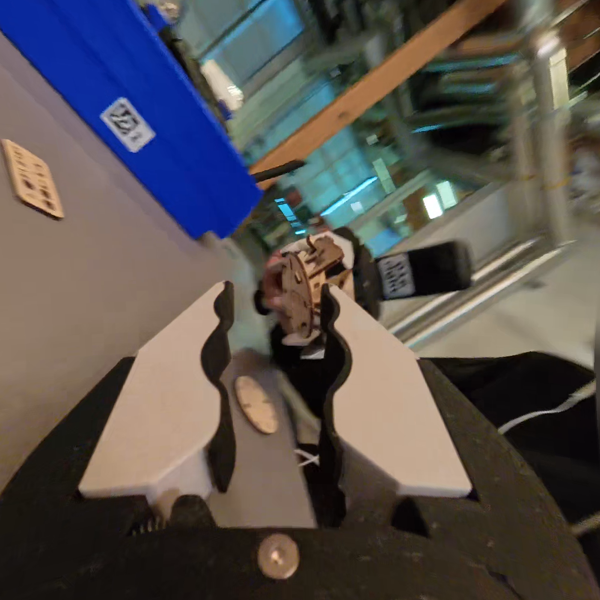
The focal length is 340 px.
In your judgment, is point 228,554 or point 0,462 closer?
point 228,554

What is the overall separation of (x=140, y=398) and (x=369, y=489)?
5.4 cm

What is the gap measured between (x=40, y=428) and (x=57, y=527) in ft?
0.26

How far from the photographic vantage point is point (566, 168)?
8.311ft

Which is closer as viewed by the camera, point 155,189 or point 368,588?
point 368,588

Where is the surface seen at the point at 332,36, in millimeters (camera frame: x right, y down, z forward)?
(442, -3726, 5187)

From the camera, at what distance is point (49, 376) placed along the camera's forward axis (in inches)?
5.10

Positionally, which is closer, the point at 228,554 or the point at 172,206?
the point at 228,554

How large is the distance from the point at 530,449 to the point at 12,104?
1.637 feet

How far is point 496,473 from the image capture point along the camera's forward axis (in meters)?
0.07

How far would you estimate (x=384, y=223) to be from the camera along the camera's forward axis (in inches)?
186.42

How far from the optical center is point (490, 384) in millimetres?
407

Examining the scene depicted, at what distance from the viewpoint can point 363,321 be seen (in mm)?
111

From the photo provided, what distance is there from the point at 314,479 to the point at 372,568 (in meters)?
0.29

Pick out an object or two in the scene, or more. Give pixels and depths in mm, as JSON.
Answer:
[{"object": "oval disc", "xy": [255, 404], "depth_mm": 282}, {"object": "blue bin", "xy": [104, 88], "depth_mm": 330}, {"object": "small plate", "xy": [33, 177], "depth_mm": 200}]

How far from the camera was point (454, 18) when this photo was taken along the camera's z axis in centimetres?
261.5

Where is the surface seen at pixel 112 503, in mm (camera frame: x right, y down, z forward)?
(-33, 36, 57)

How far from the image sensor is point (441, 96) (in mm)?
3612
